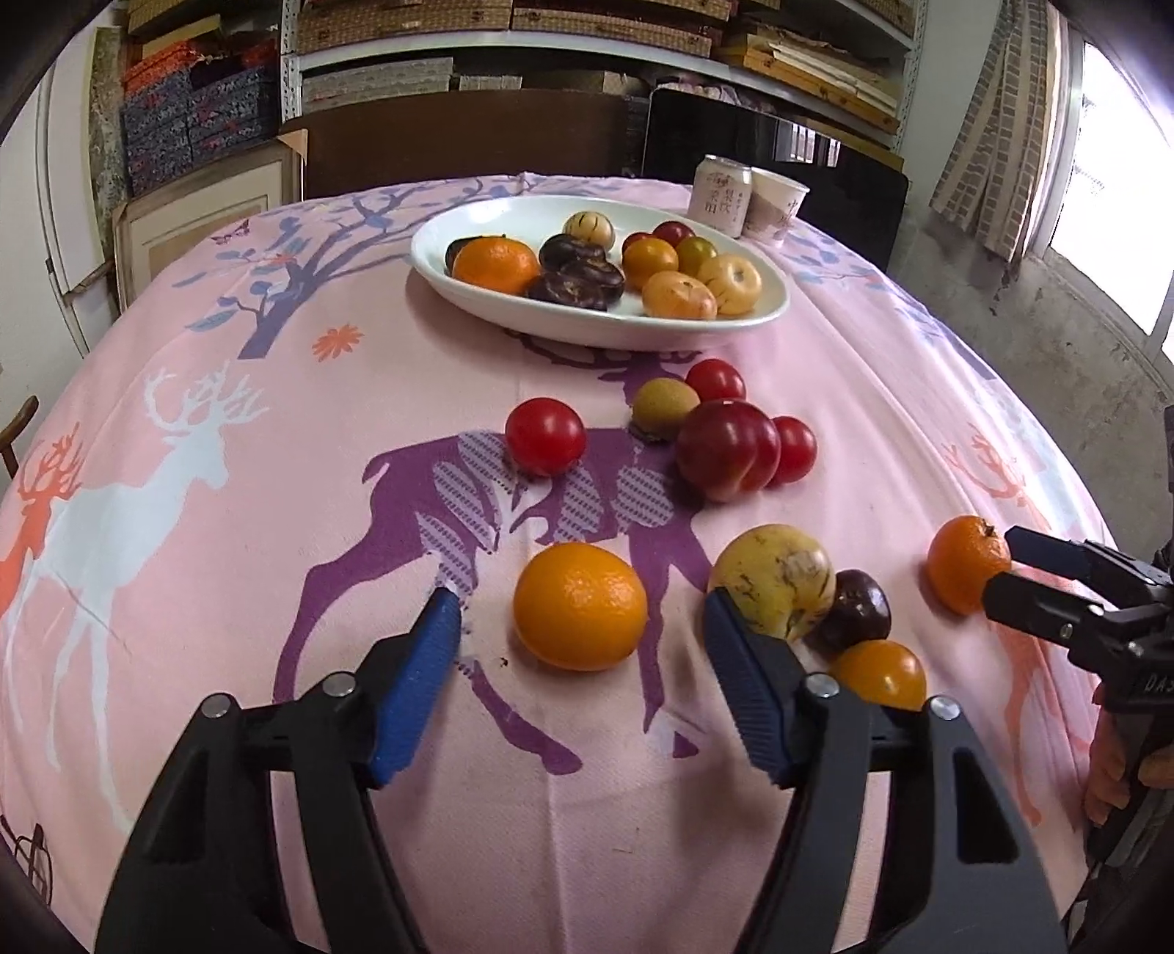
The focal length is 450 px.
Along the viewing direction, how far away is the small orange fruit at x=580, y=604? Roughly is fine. approximately 11 centimetres
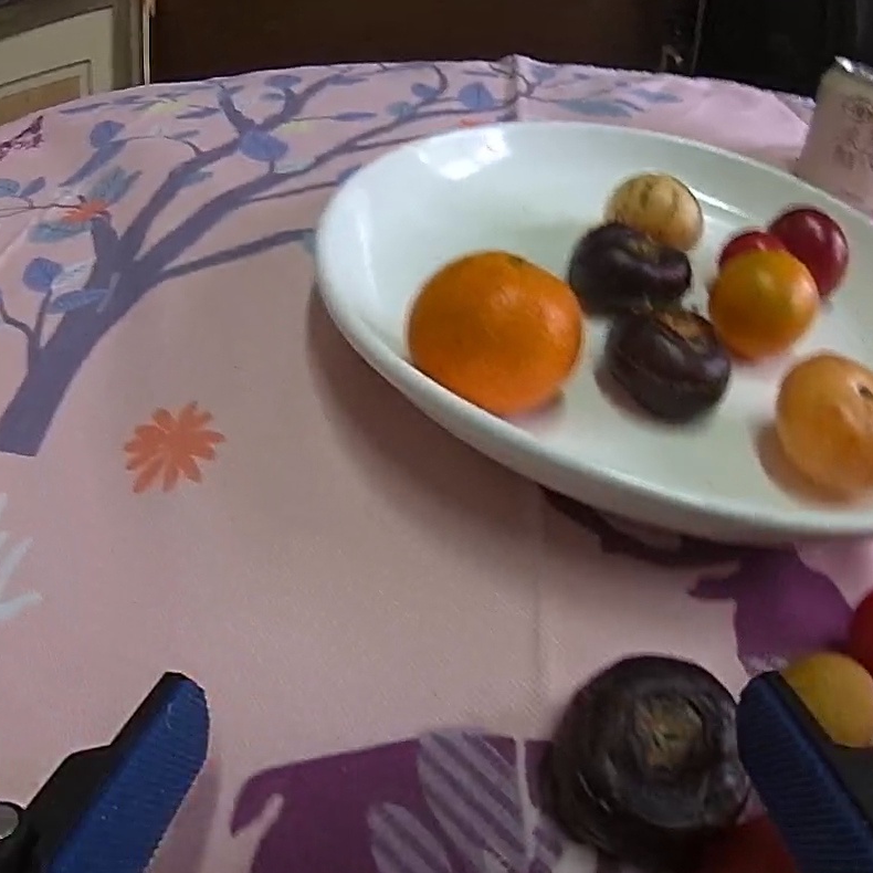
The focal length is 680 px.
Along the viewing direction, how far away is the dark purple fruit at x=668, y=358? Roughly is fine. approximately 18 centimetres
